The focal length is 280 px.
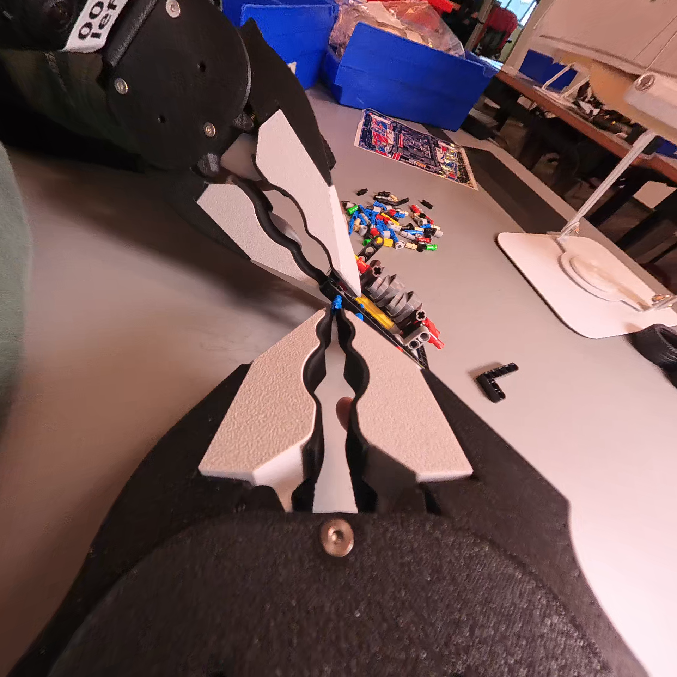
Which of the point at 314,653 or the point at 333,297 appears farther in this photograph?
the point at 333,297

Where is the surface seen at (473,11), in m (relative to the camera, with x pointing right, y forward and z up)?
(1.163, 2.442, 2.815)

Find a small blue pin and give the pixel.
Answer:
[335, 302]

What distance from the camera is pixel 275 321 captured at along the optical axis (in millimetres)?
203

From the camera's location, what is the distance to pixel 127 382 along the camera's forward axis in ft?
0.508

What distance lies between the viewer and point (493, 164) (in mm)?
535

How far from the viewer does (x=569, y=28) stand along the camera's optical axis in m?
0.303

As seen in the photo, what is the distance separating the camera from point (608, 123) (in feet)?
4.631

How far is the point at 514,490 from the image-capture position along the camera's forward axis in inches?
2.39

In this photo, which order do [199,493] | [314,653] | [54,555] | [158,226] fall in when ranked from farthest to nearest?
[158,226], [54,555], [199,493], [314,653]

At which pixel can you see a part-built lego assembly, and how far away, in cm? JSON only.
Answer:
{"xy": [392, 311], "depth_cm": 17.8}

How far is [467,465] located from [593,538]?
192 mm

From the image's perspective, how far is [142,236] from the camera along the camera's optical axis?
0.214m

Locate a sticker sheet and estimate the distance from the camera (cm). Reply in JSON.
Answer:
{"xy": [414, 150], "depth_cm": 46.5}

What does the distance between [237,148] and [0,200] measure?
0.403 feet

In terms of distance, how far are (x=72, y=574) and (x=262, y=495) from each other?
0.387ft

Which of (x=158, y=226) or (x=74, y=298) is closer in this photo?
(x=74, y=298)

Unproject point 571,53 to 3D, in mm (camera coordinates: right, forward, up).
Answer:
(249, 303, 304)

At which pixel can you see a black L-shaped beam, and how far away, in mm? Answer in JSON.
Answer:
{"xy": [491, 378], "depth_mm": 217}

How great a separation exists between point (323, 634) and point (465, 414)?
0.189ft

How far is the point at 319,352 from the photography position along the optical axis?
0.336ft
